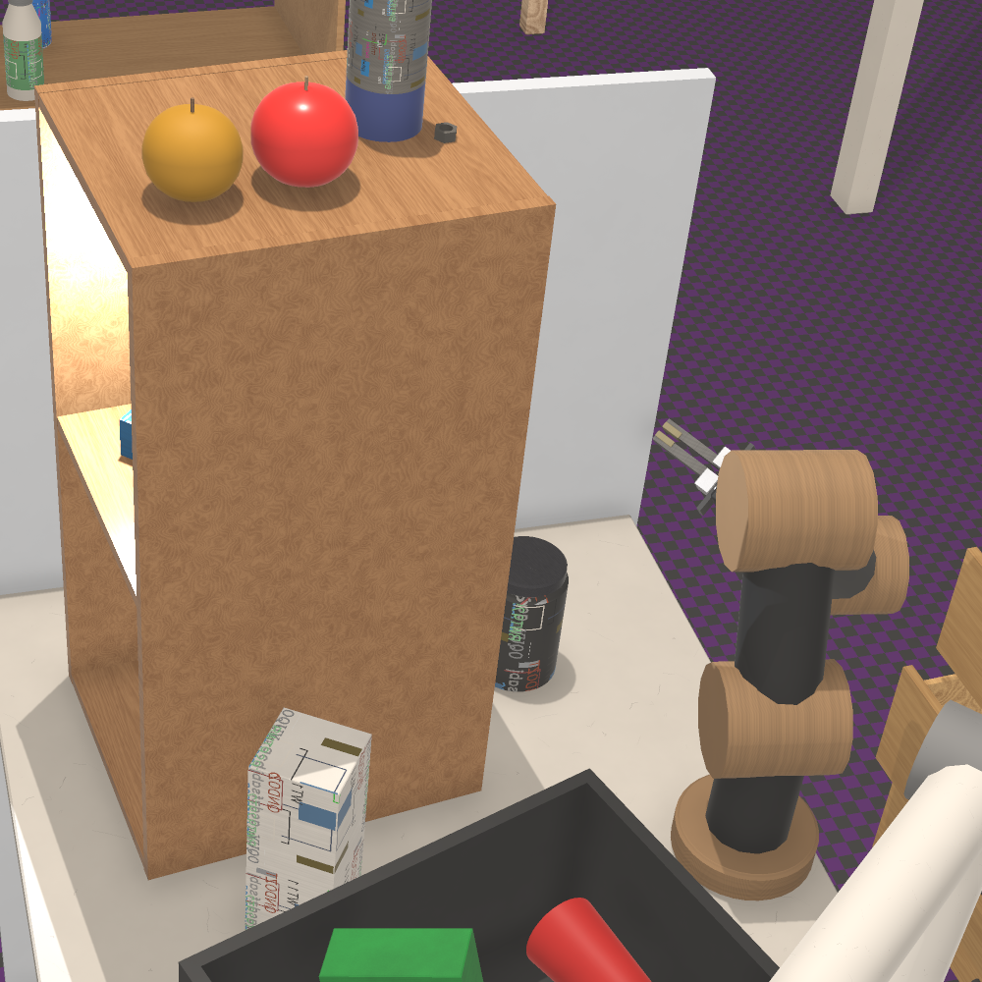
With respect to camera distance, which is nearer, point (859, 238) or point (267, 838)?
point (267, 838)

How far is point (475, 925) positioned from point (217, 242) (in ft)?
2.056

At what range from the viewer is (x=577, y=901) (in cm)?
158.2

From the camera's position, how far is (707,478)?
2055mm

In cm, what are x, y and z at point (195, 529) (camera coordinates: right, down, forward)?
(-22.2, 2.9, 149.2)

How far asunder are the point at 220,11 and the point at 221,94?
1.304 m

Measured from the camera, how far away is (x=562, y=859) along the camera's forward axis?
5.468 ft

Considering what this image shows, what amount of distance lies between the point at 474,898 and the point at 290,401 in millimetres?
451

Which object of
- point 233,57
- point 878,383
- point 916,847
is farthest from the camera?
point 878,383

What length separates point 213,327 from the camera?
54.49 inches

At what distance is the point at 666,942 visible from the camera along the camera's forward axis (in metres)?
1.592

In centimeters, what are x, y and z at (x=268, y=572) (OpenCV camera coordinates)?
(-17.4, 6.3, 154.9)

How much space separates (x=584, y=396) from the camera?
204.4cm

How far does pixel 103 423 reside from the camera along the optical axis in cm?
169.2

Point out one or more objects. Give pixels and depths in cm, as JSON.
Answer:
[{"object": "box", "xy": [304, 813], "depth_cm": 156.9}, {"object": "nut", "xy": [445, 133], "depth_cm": 149.5}]

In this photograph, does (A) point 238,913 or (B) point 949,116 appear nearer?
(A) point 238,913

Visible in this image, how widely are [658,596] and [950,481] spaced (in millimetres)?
1407

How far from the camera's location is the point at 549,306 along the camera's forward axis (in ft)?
6.423
